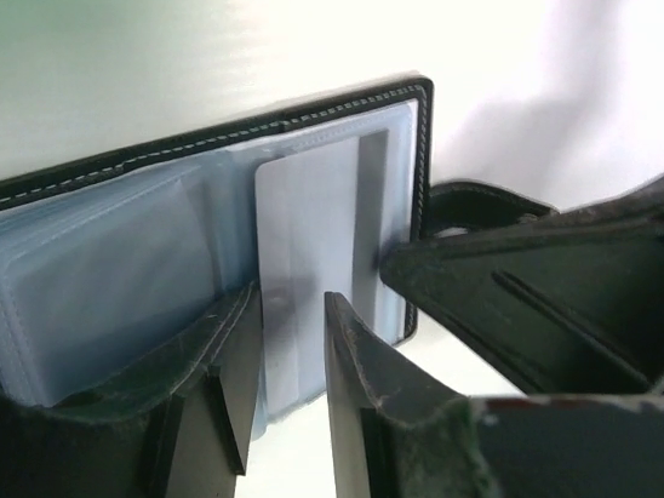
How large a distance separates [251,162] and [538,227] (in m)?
0.086

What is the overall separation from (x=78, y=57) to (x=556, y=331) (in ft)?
0.459

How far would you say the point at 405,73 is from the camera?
0.527 feet

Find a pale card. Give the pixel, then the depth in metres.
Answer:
[304,224], 0.153 metres

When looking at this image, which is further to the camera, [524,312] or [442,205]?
[442,205]

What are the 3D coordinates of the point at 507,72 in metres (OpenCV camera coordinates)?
(0.064, -0.065, 0.194)

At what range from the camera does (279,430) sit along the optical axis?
18.9 centimetres

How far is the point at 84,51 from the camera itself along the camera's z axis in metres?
0.101

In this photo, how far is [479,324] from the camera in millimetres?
162

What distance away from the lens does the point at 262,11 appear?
0.123 m

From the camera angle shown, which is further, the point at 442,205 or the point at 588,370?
the point at 442,205

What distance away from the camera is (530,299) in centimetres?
15.3

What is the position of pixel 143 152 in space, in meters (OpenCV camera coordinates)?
(-0.043, -0.022, 0.116)

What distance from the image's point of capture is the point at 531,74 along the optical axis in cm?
20.5

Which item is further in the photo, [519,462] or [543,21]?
[543,21]

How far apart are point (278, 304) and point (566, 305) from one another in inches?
3.27

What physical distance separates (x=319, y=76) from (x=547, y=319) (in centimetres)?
9.4

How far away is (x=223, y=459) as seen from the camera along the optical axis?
97 millimetres
